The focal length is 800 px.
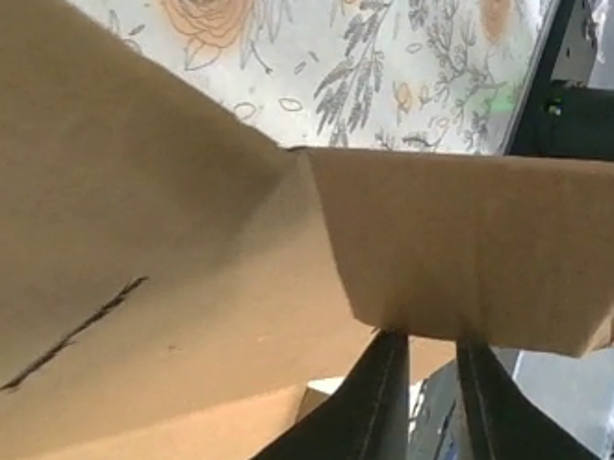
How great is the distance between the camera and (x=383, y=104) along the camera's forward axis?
0.339 metres

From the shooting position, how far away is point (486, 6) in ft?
1.342

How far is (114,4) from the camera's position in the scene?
221mm

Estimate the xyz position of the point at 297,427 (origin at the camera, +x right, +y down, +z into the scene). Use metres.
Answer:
(-0.001, 0.023, 0.095)

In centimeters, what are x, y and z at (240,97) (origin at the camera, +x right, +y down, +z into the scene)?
(-2.0, -4.3, 26.6)

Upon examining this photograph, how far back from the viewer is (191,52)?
0.246 m

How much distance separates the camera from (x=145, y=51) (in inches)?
9.11

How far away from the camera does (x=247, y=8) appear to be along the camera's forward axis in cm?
26.2

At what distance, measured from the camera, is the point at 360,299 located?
13.9 cm

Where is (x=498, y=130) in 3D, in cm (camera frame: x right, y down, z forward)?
(10.9, -5.7, 44.5)

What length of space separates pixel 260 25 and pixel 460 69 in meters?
0.156

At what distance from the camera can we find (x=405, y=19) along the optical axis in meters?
0.344

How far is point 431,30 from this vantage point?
365mm
